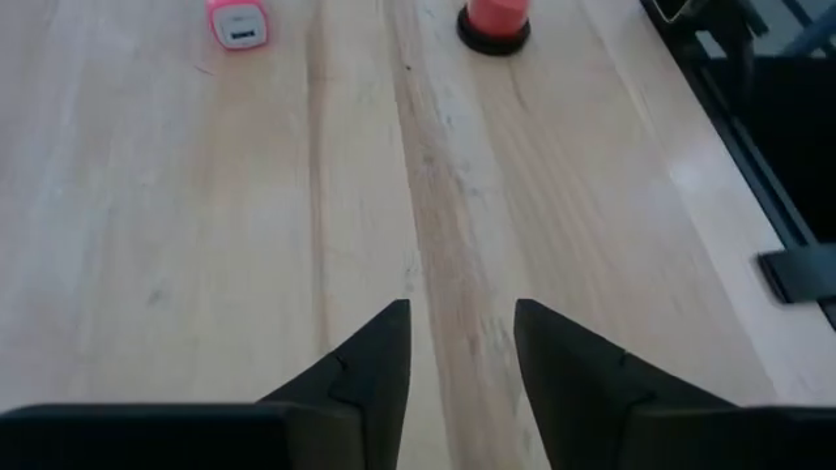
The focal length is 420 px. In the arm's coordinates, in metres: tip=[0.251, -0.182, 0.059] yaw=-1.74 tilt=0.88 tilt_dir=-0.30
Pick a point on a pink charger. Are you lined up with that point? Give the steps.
Pink charger: at (233, 31)
Where the gripper would land, going straight down: (422, 370)
Gap right in the image ≈ -0.105 m
Gap up in the image ≈ 0.172 m
Image right, in the arm's axes = (cos(yaw), sin(yaw)) = (cos(-1.74), sin(-1.74)) = (-0.168, -0.986)
Image up, in the arm's axes = (-sin(yaw), cos(yaw)) = (0.986, -0.168)
Move = gap right × image right + gap up × image up = -0.105 × (-0.168, -0.986) + 0.172 × (0.986, -0.168) = (0.187, 0.075) m
Goal = tip + move = (0.251, -0.182) + (0.187, 0.075) = (0.438, -0.107) m
Distance to move = √(0.187² + 0.075²) = 0.201 m
Lined up (within 0.02 m)? 0.201 ≥ 0.02, so no
